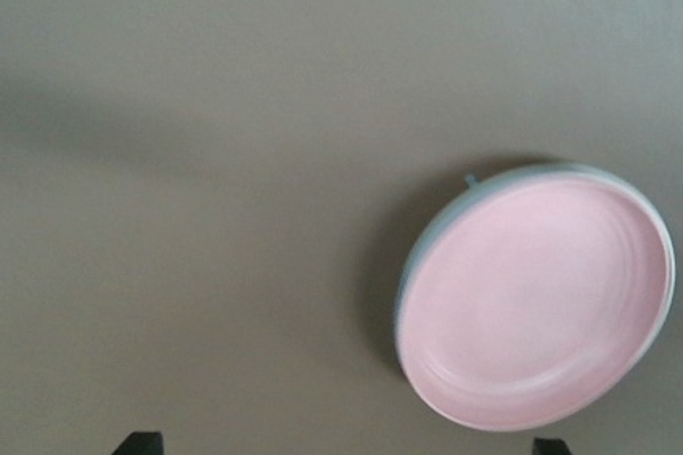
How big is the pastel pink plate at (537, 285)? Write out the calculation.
True size: about 19.7 cm
Edges: (420, 394), (642, 196)
Size in pixels = sqrt((642 - 420)^2 + (394 - 196)^2) = 297 px
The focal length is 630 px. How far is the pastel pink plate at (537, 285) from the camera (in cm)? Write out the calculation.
Depth = focal length * true size / size in pixels = 630 * 19.7 / 297 = 41.8 cm
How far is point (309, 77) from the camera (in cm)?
37.5
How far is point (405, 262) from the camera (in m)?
0.430
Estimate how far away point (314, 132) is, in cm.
38.9
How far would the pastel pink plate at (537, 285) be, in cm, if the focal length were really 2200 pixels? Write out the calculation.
Depth = focal length * true size / size in pixels = 2200 * 19.7 / 297 = 145.9 cm
